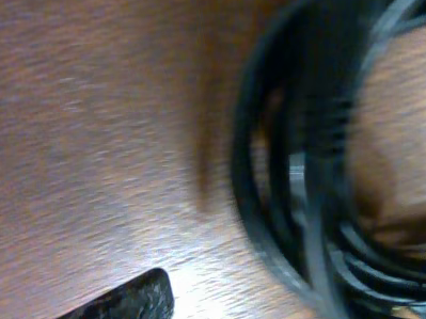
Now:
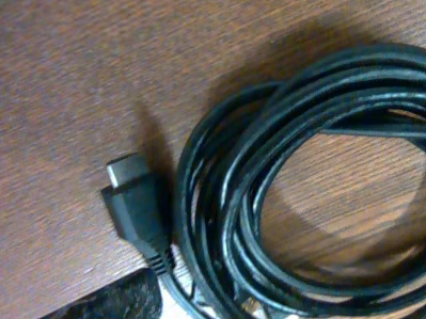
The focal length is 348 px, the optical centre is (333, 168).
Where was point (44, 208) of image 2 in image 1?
[105, 231]
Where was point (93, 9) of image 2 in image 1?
out of view
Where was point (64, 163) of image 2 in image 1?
[137, 174]
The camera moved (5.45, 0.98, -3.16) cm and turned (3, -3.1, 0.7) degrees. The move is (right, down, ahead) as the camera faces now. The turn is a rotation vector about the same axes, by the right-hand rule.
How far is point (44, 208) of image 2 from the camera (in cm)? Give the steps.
Same point in image 1: (105, 231)
Lens distortion: too large to triangulate
Depth ~ 14.3 cm
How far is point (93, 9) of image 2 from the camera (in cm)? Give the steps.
Same point in image 1: out of view, so can't triangulate
Depth ~ 11.6 cm
